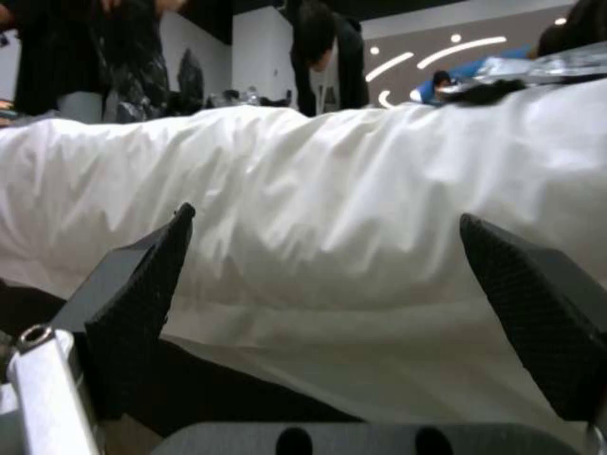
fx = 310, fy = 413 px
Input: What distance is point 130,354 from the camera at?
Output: 3.3 in
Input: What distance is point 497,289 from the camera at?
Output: 4.1 in
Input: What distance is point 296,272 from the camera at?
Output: 9.9 in
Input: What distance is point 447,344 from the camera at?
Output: 9.1 in
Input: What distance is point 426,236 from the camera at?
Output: 8.3 in
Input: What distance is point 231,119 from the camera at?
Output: 14.3 in
